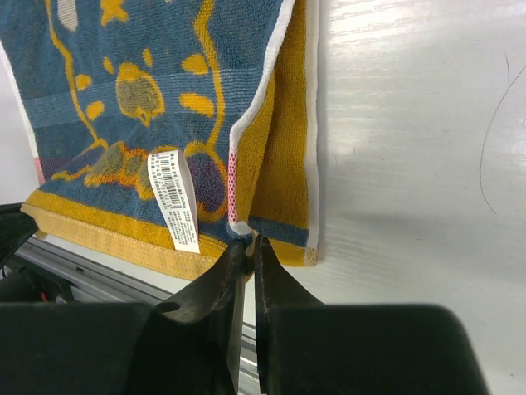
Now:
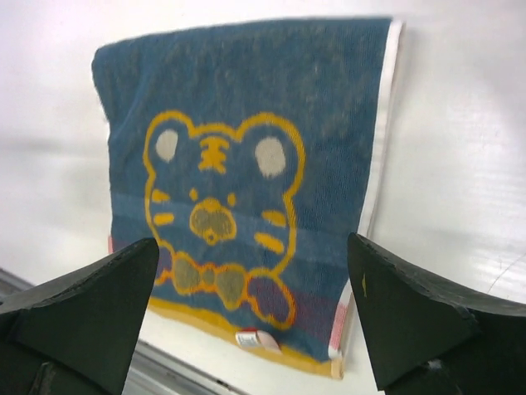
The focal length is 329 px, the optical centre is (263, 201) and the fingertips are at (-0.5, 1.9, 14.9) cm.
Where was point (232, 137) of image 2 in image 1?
out of view
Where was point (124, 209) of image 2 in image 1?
[49, 116]
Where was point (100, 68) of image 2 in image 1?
out of view
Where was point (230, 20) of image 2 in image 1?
out of view
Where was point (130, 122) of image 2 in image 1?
out of view
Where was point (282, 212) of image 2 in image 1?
[200, 53]
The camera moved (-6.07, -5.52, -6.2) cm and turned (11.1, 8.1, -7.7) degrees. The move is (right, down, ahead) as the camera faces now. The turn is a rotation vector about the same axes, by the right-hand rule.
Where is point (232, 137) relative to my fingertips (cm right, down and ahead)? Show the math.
Same point in image 1: out of view, so can't triangulate
Estimated depth ≈ 24.2 cm
Right of the camera = (x − centre x) × depth ÷ focal length = (232 − 263) × 24.2 ÷ 329 = -2.3 cm
Down from the camera = (y − centre y) × depth ÷ focal length = (137 − 201) × 24.2 ÷ 329 = -4.7 cm
Offset = (right, down, depth) − fingertips = (-2.3, -4.7, 24.2) − (-0.5, 1.9, 14.9) = (-1.8, -6.6, 9.3) cm
Between the fingers? no
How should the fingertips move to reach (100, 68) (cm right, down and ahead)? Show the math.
Same point in image 1: out of view, so can't triangulate
Estimated depth ≈ 29.0 cm
Right of the camera ≈ -14.5 cm
Down from the camera ≈ -11.9 cm
Offset = (right, down, depth) − fingertips = (-14.5, -11.9, 29.0) − (-0.5, 1.9, 14.9) = (-14.0, -13.8, 14.1) cm
Between the fingers? no
